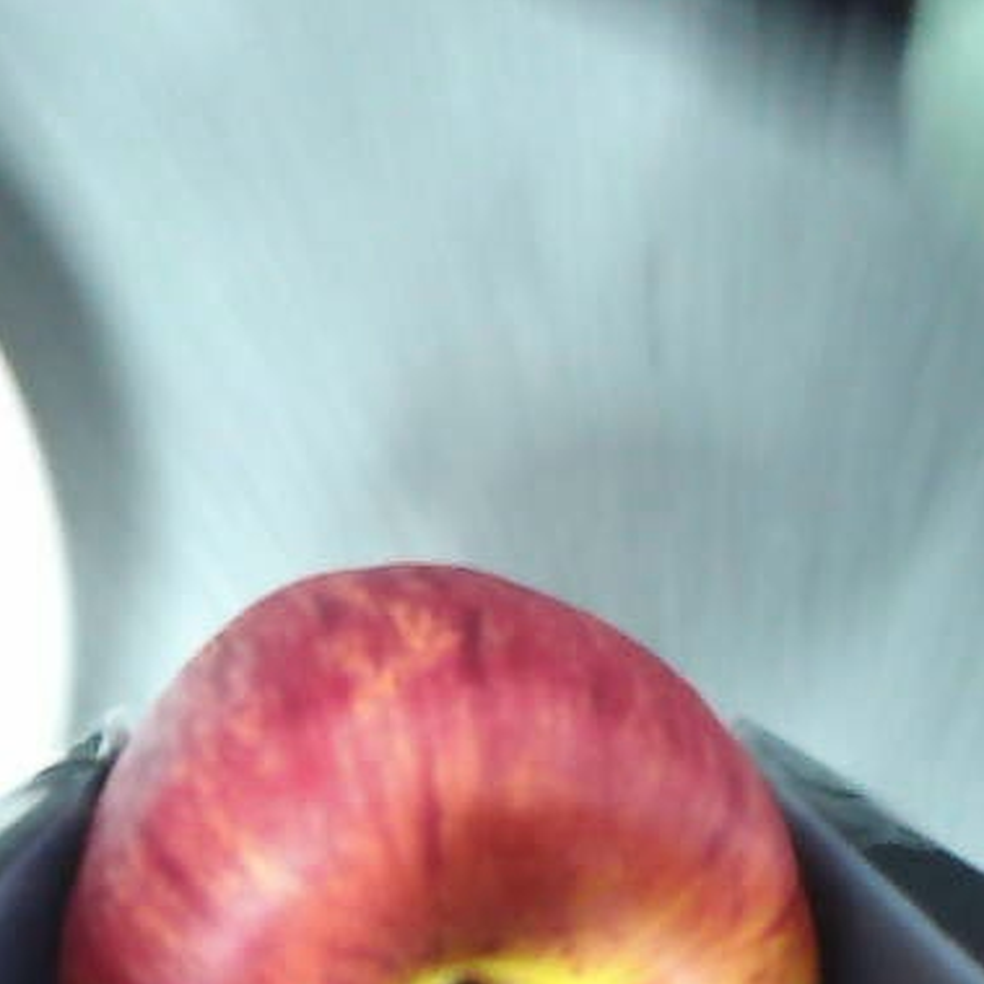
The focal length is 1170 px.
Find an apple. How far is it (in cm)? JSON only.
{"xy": [424, 816], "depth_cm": 8.7}
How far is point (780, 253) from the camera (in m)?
0.206
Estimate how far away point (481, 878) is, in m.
0.088
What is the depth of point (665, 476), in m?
0.209
